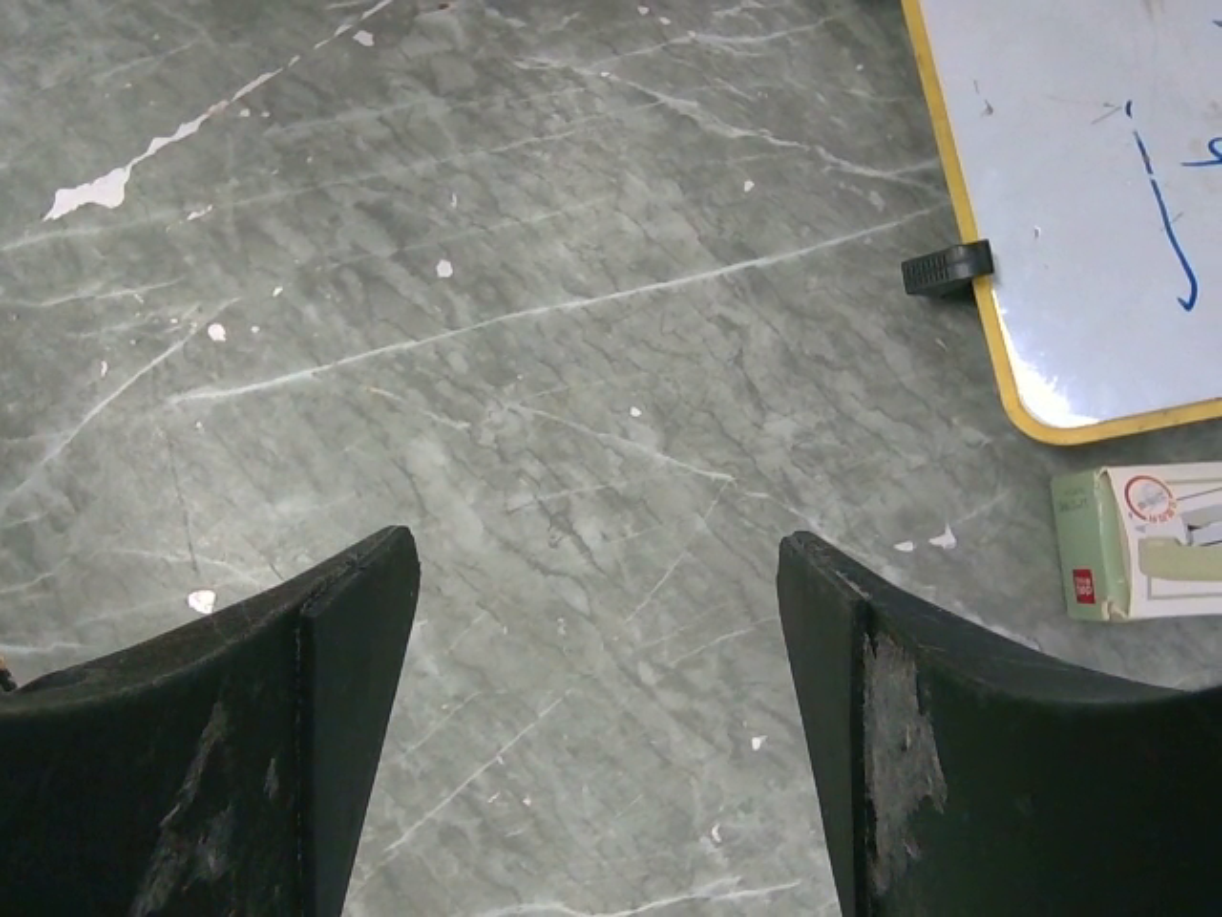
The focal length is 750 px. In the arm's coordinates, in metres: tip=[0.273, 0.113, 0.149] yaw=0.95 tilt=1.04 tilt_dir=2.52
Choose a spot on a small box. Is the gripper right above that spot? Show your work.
Small box: at (1138, 526)
Spot straight below the gripper: (613, 555)
Offset right in the image ≈ 0.182 m
Offset up in the image ≈ 0.010 m
Image right, in the arm's axes = (cos(yaw), sin(yaw)) = (cos(0.95), sin(0.95)) = (0.582, 0.813)
Image up, in the arm's axes = (-sin(yaw), cos(yaw)) = (-0.813, 0.582)
Move = offset right × image right + offset up × image up = 0.182 × (0.582, 0.813) + 0.010 × (-0.813, 0.582) = (0.098, 0.154) m
Goal = tip + move = (0.273, 0.113) + (0.098, 0.154) = (0.371, 0.267) m
Length of the move = √(0.098² + 0.154²) = 0.183 m
Lined up (within 0.02 m)? 0.183 ≥ 0.02, so no
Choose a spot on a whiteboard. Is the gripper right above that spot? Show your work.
Whiteboard: at (1083, 106)
Spot straight below the gripper: (613, 555)
Offset right in the image ≈ 0.168 m
Offset up in the image ≈ 0.160 m
Image right, in the arm's axes = (cos(yaw), sin(yaw)) = (cos(0.95), sin(0.95)) = (0.582, 0.813)
Image up, in the arm's axes = (-sin(yaw), cos(yaw)) = (-0.813, 0.582)
Move = offset right × image right + offset up × image up = 0.168 × (0.582, 0.813) + 0.160 × (-0.813, 0.582) = (-0.032, 0.230) m
Goal = tip + move = (0.273, 0.113) + (-0.032, 0.230) = (0.241, 0.343) m
Length of the move = √((-0.032)² + 0.230²) = 0.232 m
Lined up (within 0.02 m)? 0.232 ≥ 0.02, so no
